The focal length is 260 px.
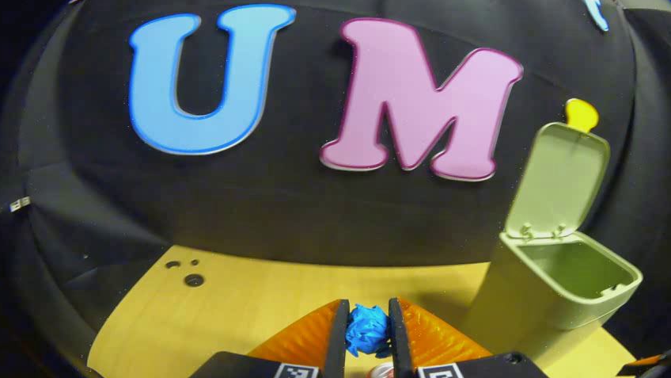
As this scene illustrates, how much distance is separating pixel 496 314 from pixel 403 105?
398 mm

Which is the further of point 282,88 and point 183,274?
point 183,274

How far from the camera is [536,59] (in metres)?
0.315

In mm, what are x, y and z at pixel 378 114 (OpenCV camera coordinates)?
(71, -144, 408)

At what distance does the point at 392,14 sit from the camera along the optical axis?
320mm

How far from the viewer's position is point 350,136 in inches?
16.94

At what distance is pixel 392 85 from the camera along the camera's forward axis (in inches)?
15.01

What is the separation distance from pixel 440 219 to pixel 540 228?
232 mm

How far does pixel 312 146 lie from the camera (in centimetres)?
44.2

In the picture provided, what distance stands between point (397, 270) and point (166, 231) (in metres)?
0.607

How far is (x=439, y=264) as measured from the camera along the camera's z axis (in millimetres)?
590

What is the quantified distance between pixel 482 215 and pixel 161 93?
2.356ft

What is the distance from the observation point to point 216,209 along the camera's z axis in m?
0.507

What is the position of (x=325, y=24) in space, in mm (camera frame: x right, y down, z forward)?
(-25, -307, 336)

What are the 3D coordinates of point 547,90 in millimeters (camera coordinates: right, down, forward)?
(424, -232, 344)

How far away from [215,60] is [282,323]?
553mm

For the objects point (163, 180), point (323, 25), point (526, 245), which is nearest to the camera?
point (526, 245)

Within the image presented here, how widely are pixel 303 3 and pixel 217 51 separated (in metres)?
0.171

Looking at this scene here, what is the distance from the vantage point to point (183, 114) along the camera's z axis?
1.262ft

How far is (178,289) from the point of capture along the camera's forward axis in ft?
1.489

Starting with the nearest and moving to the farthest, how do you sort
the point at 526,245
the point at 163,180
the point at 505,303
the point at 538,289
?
1. the point at 538,289
2. the point at 505,303
3. the point at 526,245
4. the point at 163,180

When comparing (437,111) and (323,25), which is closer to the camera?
(323,25)
